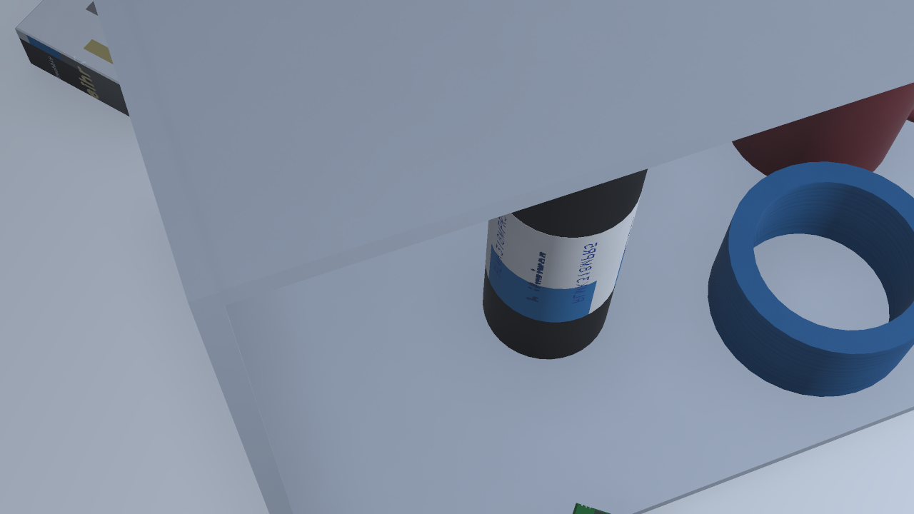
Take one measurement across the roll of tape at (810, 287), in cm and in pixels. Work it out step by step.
Physical size: about 10.8 cm
Edge pixels: (810, 162), (810, 395)
Size in pixels = 395 - 162 = 233 px
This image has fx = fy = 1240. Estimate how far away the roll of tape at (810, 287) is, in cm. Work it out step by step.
Distance from the camera = focal length * physical size / size in pixels = 1240 * 10.8 / 233 = 57.5 cm
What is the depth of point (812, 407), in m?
0.571
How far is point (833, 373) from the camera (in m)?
0.549
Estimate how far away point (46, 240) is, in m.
0.613
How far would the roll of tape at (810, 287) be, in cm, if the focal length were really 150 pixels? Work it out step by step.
Distance from the camera = focal length * physical size / size in pixels = 150 * 10.8 / 233 = 7.0 cm
